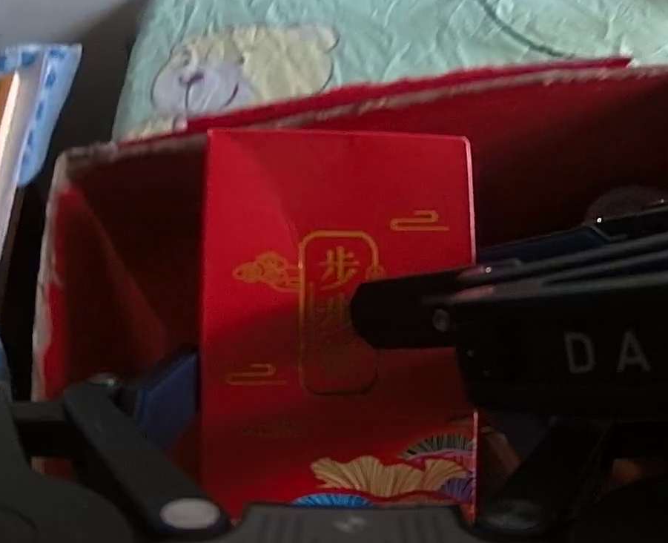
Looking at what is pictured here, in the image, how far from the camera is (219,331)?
144 mm

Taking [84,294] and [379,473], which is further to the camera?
[84,294]

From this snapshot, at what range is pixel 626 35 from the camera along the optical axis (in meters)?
0.428

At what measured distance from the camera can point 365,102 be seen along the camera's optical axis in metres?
0.192

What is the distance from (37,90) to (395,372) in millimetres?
444

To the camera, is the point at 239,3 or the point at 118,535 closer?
the point at 118,535

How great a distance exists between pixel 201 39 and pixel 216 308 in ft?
1.231

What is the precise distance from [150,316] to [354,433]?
165 millimetres

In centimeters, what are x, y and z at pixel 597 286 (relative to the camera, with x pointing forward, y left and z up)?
(6.5, -3.3, -0.2)

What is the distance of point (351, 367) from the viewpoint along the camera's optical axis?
146mm

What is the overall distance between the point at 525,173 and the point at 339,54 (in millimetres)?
234

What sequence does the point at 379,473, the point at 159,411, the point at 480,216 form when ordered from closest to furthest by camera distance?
the point at 159,411, the point at 379,473, the point at 480,216

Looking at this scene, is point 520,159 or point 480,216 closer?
point 520,159

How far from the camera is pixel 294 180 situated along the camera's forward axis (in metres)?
0.152

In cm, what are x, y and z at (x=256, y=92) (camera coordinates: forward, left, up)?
(39.7, 5.9, 13.3)

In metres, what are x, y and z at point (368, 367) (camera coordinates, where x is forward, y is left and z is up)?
(0.146, -0.009, -0.026)

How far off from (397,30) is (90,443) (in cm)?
43.8

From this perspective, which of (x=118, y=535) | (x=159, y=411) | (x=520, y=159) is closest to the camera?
(x=118, y=535)

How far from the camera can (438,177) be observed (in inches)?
6.12

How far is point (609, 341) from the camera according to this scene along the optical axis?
0.206 feet

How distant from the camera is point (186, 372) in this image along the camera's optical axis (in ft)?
0.444

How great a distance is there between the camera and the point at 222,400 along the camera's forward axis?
0.458 ft

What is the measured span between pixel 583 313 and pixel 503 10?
471 mm
